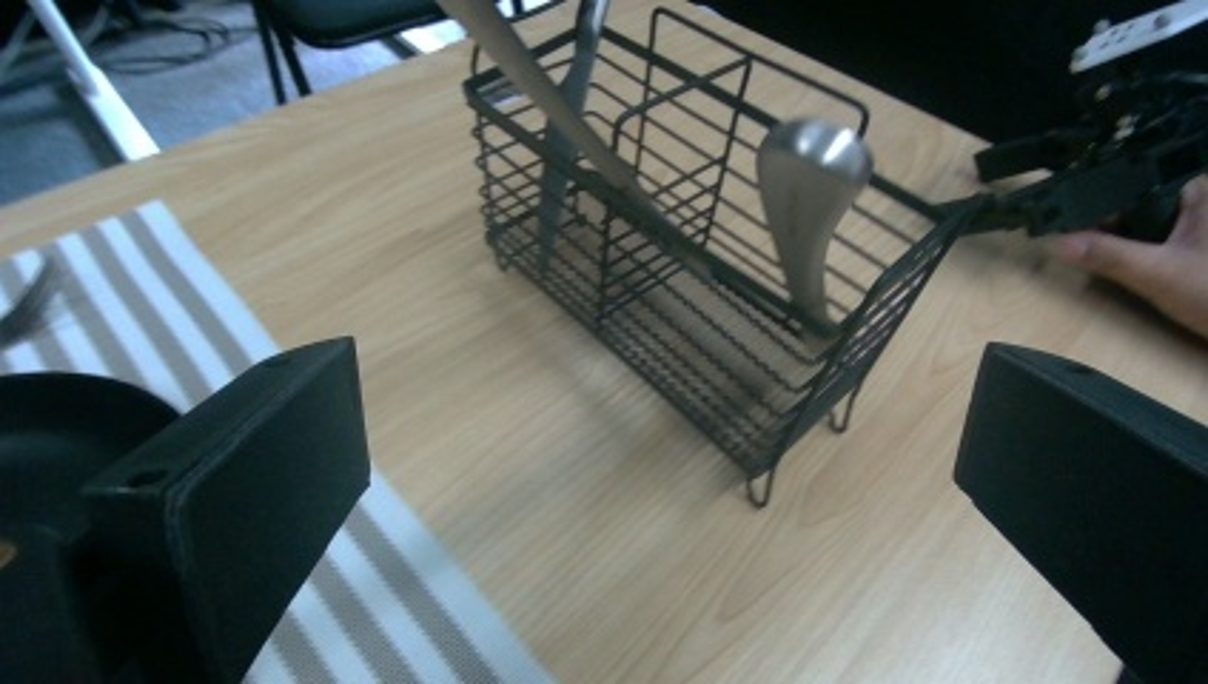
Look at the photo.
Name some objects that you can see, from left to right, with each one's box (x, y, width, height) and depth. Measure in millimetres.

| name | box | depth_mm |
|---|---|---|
| striped cloth placemat | [0, 202, 550, 482] | 347 |
| black pan | [0, 373, 179, 171] | 279 |
| black wire basket | [464, 9, 493, 498] | 364 |
| metal utensil | [538, 0, 72, 271] | 302 |

